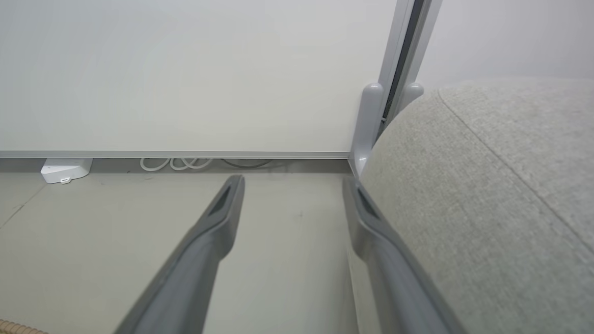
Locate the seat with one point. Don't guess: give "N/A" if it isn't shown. (506, 193)
